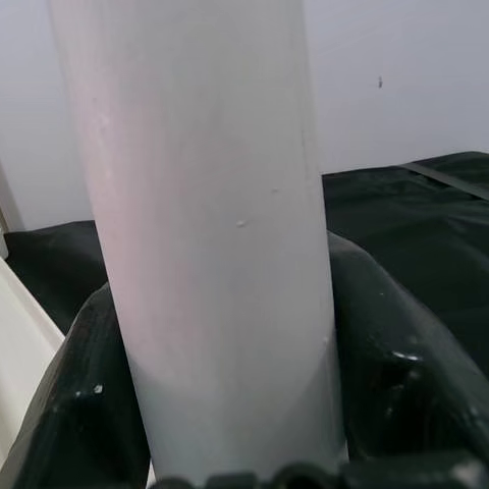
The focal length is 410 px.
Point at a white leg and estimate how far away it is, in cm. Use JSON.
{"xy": [191, 91], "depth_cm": 5.4}
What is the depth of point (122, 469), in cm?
6.2
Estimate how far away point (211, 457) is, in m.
0.06
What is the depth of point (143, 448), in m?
0.07
